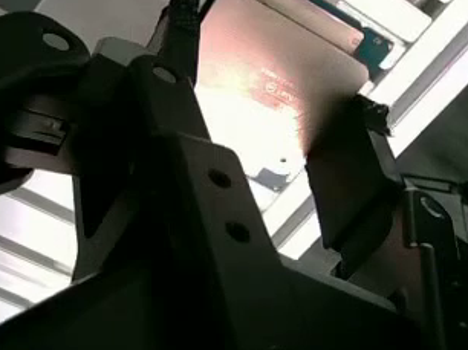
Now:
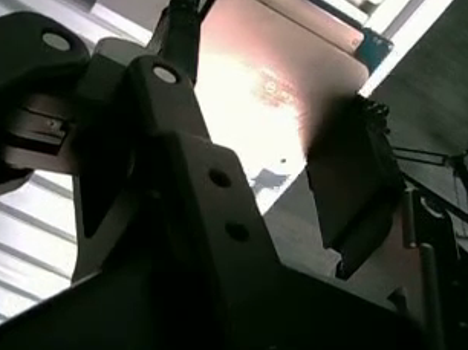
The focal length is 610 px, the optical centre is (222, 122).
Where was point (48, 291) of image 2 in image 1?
out of view
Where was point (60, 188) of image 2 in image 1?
out of view
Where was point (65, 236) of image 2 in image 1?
out of view
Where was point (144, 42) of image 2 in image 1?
hidden
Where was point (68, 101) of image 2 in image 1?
on the gripper
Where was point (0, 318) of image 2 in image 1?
out of view
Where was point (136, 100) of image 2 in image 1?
on the gripper
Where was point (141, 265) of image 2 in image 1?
on the gripper
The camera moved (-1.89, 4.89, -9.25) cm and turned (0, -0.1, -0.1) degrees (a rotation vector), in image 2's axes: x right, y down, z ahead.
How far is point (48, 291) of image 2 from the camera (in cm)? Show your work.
Same point in image 1: out of view, so can't triangulate
Depth by eye ≈ 51.7 cm
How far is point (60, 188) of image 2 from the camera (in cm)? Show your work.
Same point in image 1: out of view, so can't triangulate
Depth by eye ≈ 46.0 cm
